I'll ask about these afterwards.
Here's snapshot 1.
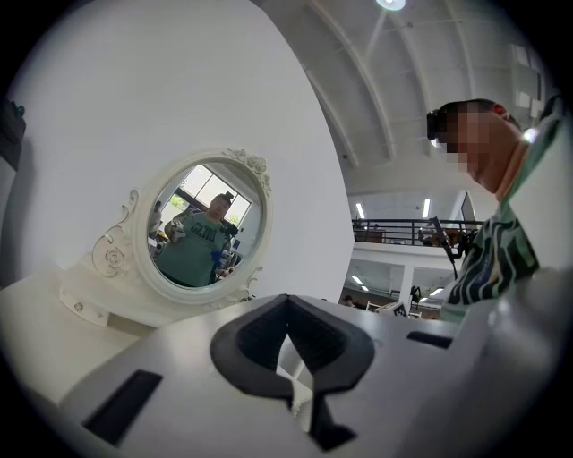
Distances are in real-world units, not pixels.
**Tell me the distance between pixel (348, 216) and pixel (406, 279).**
It comes to 273.3cm.

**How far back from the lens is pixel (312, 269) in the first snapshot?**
The camera is 102.2cm from pixel (312, 269) in the first snapshot.

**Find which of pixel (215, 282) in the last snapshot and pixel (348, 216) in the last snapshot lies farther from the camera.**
That would be pixel (348, 216) in the last snapshot.

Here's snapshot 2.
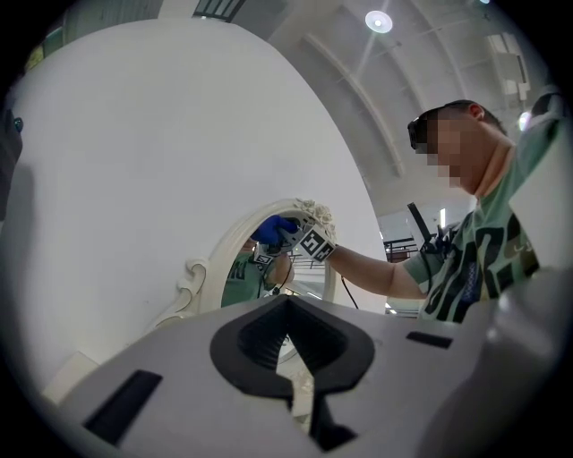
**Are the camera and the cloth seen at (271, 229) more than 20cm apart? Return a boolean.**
True

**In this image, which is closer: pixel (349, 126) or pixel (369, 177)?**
It looks like pixel (349, 126) is nearer.

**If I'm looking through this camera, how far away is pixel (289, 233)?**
Estimated at 41.2cm.

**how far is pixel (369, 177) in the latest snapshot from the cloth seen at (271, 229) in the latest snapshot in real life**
562.7cm or so.

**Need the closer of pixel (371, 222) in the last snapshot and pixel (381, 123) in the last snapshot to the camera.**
That would be pixel (371, 222) in the last snapshot.

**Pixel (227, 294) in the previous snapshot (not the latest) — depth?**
It's about 52.3cm away.

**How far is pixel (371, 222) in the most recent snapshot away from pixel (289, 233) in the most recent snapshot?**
My estimate is 126.7cm.

